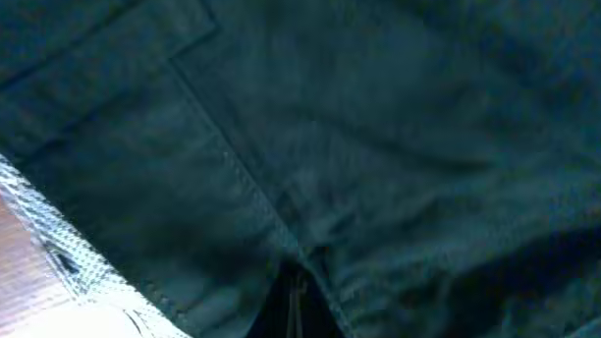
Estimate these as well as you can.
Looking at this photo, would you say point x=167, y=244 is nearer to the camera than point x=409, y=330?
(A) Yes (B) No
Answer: (A)
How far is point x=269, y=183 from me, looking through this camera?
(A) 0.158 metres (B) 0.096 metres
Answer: (B)
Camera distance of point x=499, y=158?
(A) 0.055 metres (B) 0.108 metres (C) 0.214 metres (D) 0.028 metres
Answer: (B)
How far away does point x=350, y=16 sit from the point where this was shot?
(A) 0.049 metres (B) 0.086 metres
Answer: (B)
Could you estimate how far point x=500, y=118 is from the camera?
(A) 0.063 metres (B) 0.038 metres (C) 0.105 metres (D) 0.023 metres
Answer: (C)
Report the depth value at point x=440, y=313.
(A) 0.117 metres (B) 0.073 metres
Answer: (A)
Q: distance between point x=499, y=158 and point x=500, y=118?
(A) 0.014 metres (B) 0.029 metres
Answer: (A)
